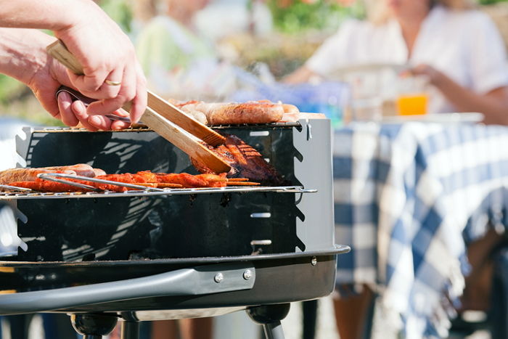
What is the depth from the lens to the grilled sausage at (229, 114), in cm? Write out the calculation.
Edges: (179, 108), (283, 108)
Real size parallel to the image plane ~ 12.8 cm
Apparent size = 283 - 179 = 104 px
Focal length ~ 1630 px
Depth = focal length * real size / apparent size = 1630 * 12.8 / 104 = 200.6 cm
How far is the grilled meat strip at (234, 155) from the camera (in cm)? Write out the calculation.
Edges: (190, 159), (284, 178)
Real size parallel to the image plane ~ 11.6 cm
Apparent size = sqrt((284 - 190)**2 + (178 - 159)**2) = 96 px
Depth = focal length * real size / apparent size = 1630 * 11.6 / 96 = 197.0 cm
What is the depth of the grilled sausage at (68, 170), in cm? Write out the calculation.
Edges: (46, 167), (98, 172)
Real size parallel to the image plane ~ 6.2 cm
Apparent size = sqrt((98 - 46)**2 + (172 - 167)**2) = 52 px
Depth = focal length * real size / apparent size = 1630 * 6.2 / 52 = 194.3 cm
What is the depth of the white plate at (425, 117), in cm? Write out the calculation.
Edges: (381, 118), (483, 117)
Real size parallel to the image plane ~ 19.4 cm
Apparent size = sqrt((483 - 381)**2 + (118 - 117)**2) = 102 px
Depth = focal length * real size / apparent size = 1630 * 19.4 / 102 = 310.0 cm
